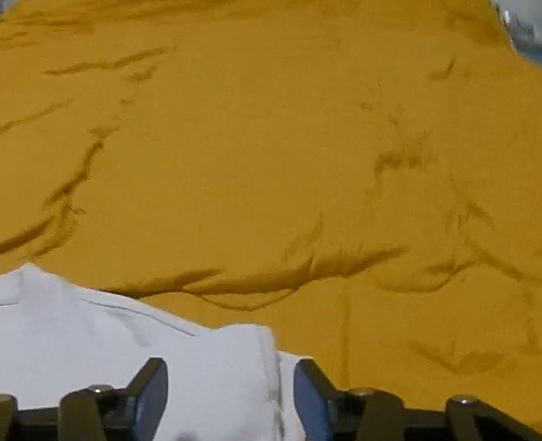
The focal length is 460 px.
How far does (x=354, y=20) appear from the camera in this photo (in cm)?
113.8

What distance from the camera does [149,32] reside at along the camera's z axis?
1073 millimetres

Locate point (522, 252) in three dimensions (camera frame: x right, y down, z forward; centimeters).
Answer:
(19.9, 2.2, 33.1)

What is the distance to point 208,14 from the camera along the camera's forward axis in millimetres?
1231

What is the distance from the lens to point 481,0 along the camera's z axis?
126.7 cm

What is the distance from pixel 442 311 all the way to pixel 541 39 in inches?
63.33

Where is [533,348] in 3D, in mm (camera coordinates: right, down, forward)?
(164, 75, 250)

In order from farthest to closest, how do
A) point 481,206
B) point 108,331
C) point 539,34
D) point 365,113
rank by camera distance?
point 539,34
point 365,113
point 481,206
point 108,331

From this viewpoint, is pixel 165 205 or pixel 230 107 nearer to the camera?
pixel 165 205

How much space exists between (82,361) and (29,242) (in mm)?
161

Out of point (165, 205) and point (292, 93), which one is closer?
point (165, 205)

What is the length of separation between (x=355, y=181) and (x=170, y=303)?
210 millimetres

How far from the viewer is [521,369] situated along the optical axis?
0.235 metres

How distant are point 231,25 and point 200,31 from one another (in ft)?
0.279

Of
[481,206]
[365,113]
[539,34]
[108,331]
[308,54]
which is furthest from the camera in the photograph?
[539,34]

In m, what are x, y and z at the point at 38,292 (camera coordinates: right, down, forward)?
(-0.167, 0.049, 0.304)

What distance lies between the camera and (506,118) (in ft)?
1.880

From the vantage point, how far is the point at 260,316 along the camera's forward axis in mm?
282

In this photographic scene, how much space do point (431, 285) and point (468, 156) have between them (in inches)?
8.95

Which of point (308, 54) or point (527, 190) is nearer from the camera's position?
point (527, 190)

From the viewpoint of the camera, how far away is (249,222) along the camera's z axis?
1.217 ft

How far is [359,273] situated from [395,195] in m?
0.111

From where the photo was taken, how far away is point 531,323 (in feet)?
0.875
